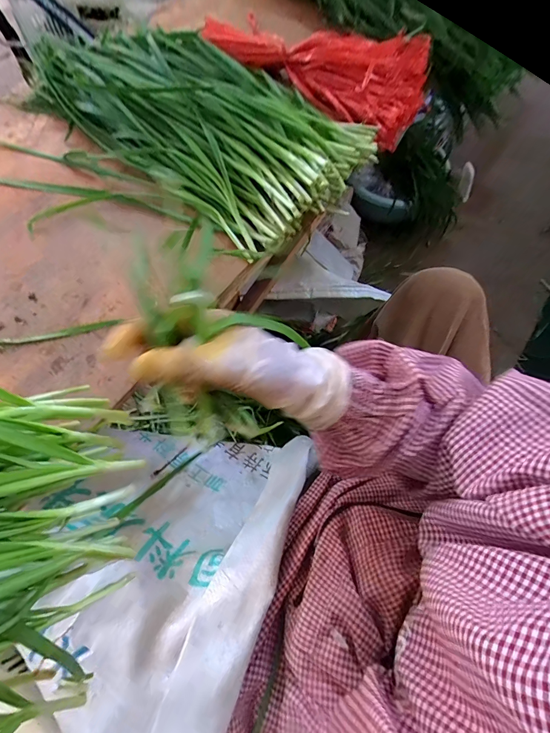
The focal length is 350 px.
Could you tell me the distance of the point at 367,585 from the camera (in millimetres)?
304

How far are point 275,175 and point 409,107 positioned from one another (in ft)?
0.633

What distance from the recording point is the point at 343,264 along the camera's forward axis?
0.810 m

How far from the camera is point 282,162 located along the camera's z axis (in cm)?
39.4

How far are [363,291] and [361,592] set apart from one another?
42.2cm

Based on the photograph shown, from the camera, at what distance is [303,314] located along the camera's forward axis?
785 millimetres

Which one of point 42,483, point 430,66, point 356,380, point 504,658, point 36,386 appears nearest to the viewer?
point 504,658

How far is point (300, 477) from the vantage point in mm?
406

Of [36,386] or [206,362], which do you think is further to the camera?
[36,386]

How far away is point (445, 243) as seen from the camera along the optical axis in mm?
1063

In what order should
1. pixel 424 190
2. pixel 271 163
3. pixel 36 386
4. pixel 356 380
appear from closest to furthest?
pixel 356 380, pixel 36 386, pixel 271 163, pixel 424 190

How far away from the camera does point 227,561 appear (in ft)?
1.173

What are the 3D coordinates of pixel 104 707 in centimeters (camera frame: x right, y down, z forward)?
(-13.4, 26.9, 27.9)

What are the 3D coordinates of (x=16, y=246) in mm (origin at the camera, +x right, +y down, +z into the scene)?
(-296, -137, 404)

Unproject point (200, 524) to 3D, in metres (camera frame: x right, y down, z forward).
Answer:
(-0.089, 0.188, 0.422)

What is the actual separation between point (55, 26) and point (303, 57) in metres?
0.618

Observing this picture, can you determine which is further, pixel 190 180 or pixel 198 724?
pixel 190 180

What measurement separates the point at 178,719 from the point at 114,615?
9.5cm

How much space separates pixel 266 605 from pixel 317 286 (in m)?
0.424

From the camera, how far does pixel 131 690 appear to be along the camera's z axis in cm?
28.6

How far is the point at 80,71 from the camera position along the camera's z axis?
444 mm

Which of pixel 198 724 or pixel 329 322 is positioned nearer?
pixel 198 724

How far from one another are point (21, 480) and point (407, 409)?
0.816 ft
